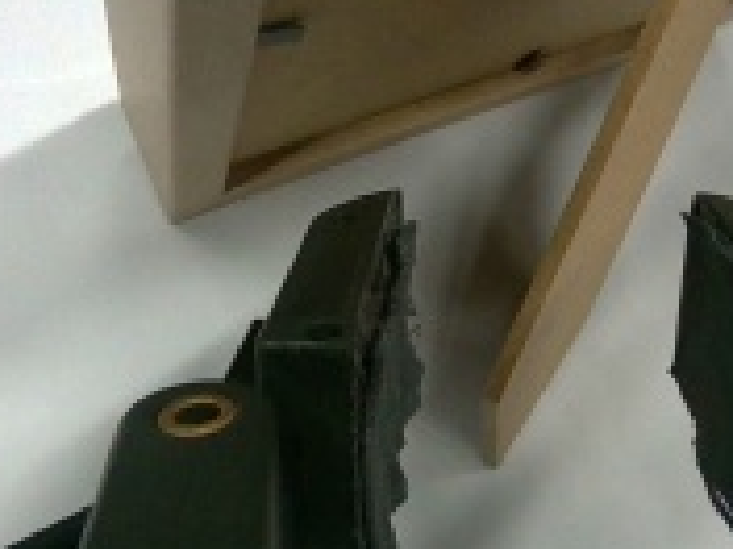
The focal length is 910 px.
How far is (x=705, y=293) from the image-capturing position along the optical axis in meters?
0.09

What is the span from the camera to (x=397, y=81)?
143mm

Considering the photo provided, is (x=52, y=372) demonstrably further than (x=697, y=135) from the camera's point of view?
No

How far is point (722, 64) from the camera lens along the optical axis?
0.18 metres

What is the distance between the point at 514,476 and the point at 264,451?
7.8 centimetres

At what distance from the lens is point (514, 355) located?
112 millimetres

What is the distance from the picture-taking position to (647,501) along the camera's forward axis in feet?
0.45

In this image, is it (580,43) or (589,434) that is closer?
(589,434)

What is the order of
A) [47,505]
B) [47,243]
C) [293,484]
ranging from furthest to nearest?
[47,243]
[47,505]
[293,484]

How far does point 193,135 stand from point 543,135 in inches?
3.04

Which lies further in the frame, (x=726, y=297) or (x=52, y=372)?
(x=52, y=372)

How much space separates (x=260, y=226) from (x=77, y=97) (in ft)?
0.15

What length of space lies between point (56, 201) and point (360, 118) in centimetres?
5.5

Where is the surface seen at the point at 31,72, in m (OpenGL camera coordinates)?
(-0.062, 0.038, -0.176)

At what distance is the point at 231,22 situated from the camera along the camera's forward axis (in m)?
0.09

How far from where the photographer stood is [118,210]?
6.36 inches

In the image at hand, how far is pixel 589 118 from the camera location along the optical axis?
0.17 metres

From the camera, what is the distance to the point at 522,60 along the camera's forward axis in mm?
160

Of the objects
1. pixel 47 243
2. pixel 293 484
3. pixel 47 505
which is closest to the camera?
pixel 293 484

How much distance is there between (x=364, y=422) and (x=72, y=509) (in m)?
0.07

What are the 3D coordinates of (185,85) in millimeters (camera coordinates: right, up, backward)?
(-20, 21, -104)

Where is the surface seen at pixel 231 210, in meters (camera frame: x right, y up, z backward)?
(-0.023, 0.011, -0.162)
